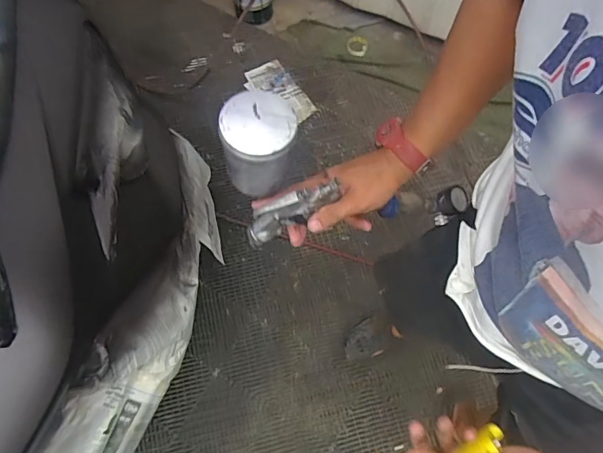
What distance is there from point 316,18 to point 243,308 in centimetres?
124.7

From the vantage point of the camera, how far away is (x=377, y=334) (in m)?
1.329

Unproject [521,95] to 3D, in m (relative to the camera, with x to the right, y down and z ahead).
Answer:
(0.153, -0.091, 0.306)

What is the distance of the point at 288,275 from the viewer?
1458 mm

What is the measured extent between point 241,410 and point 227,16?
1491mm

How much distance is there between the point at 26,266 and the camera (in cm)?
60.4

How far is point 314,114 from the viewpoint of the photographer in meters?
1.683

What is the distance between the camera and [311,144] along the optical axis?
1642 mm

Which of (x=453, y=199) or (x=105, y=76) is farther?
(x=105, y=76)

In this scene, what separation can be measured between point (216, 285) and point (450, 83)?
43.22 inches

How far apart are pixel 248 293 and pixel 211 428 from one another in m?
0.413

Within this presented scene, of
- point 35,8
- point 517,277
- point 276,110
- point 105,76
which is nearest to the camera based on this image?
point 517,277

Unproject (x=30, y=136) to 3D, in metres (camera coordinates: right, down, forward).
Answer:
(-0.345, -0.114, 0.561)

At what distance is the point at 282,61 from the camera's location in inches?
69.29

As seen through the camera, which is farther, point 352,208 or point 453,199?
point 453,199

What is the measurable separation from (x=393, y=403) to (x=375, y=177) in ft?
3.331

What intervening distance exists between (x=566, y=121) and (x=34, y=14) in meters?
0.674

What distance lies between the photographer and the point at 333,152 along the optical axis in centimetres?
165.5

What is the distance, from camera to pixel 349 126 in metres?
1.678

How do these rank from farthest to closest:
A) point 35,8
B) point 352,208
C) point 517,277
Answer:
point 35,8 → point 352,208 → point 517,277

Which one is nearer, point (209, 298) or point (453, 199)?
point (453, 199)

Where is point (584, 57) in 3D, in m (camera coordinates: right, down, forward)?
(0.155, -0.092, 0.240)

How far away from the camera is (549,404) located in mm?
602
